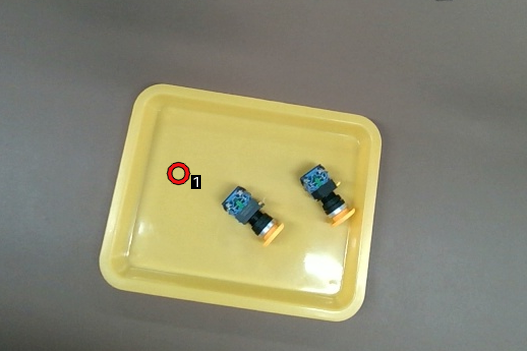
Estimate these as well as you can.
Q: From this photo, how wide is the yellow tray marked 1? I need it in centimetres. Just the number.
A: 34.1
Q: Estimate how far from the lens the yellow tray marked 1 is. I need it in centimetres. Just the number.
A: 53.7
